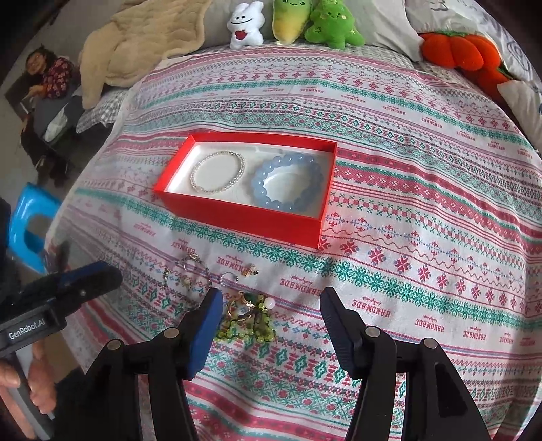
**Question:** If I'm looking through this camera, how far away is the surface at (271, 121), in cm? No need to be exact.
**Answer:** About 26 centimetres.

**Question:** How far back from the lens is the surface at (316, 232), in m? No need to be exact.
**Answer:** Looks like 0.17 metres.

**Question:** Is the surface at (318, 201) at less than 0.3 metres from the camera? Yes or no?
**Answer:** yes

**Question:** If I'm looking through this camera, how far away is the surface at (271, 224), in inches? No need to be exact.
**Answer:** That's 7 inches.

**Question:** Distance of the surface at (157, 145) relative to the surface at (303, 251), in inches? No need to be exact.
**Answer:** Estimated: 12 inches.

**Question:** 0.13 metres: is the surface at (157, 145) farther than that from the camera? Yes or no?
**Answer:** yes

